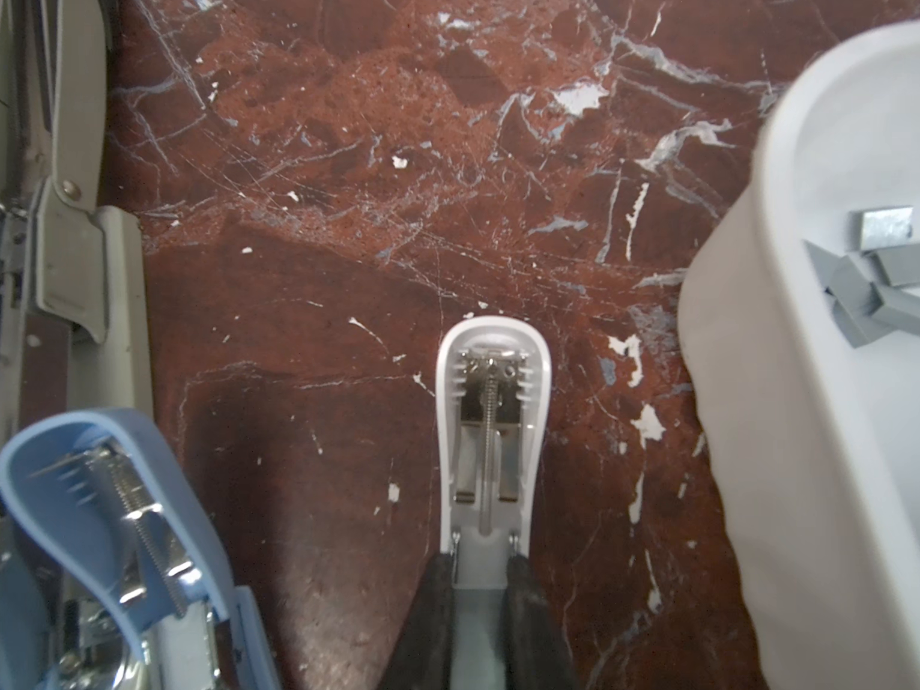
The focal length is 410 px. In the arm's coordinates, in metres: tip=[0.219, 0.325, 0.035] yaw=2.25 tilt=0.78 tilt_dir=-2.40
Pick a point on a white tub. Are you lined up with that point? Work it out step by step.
White tub: pixel (898, 600)
Going straight down, the gripper lands at: (468, 573)
Offset right in the image ≈ 0.064 m
Offset up in the image ≈ 0.004 m
Image right, in the arm's axes = (cos(yaw), sin(yaw)) = (cos(2.25), sin(2.25)) = (-0.628, 0.778)
Image up, in the arm's axes = (-sin(yaw), cos(yaw)) = (-0.778, -0.628)
Move = offset right · image right + offset up · image up = 0.064 · (-0.628, 0.778) + 0.004 · (-0.778, -0.628) = (-0.043, 0.047) m
Target = tip + move = (0.219, 0.325) + (-0.043, 0.047) = (0.176, 0.372) m
Length of the move = √((-0.043)² + 0.047²) = 0.064 m
Lined up (within 0.02 m)? 0.064 ≥ 0.02, so no
